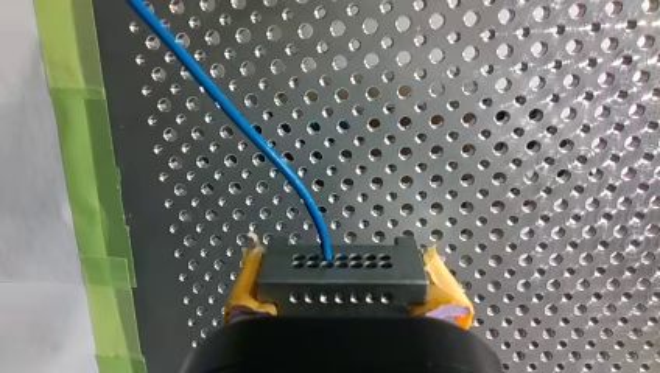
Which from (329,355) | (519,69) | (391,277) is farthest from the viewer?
(519,69)

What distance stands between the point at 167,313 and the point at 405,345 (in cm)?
33.2

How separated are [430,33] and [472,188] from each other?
10.4 centimetres

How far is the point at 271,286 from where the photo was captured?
0.112 meters

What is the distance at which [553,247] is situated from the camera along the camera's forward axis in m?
0.323

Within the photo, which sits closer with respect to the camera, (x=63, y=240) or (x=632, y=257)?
(x=632, y=257)

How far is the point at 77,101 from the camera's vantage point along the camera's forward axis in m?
0.322

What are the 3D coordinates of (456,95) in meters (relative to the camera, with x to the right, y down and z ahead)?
(0.079, -0.066, 0.296)

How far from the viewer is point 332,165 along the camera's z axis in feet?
1.047

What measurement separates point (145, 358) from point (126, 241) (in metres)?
0.106

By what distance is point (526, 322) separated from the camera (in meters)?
0.344

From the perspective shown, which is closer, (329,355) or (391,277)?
(329,355)

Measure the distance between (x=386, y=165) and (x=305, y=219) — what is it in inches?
2.75

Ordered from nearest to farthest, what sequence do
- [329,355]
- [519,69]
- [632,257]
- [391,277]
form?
[329,355], [391,277], [519,69], [632,257]

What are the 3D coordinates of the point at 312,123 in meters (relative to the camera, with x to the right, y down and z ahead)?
(-0.013, -0.051, 0.315)

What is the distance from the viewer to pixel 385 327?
0.273ft

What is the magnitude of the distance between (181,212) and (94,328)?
136 mm

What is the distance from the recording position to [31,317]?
1.291 feet

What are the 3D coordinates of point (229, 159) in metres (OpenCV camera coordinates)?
(-0.072, -0.028, 0.329)

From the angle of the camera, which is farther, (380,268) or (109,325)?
(109,325)

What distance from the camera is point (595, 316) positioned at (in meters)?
0.338

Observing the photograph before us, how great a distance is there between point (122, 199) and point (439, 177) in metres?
0.228

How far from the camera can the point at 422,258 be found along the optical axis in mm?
121
